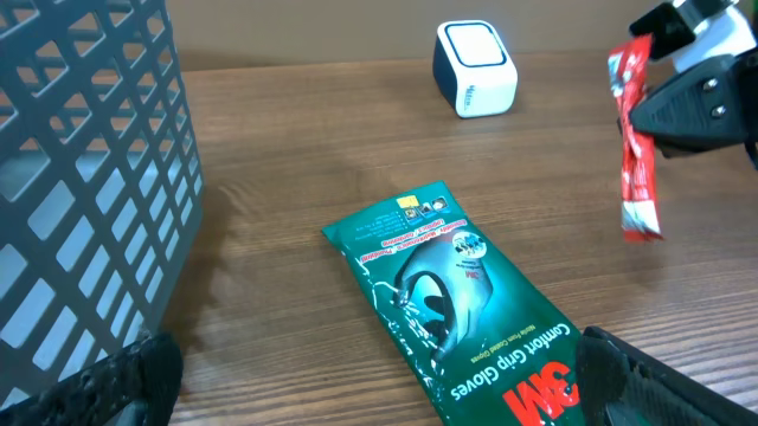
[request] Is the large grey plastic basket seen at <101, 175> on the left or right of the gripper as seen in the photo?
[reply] Left.
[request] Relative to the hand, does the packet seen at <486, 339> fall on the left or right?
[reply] Right.
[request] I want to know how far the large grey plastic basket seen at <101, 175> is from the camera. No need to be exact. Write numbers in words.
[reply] Nineteen centimetres.
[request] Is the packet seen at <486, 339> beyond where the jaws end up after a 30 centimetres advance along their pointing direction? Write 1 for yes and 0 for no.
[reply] 0
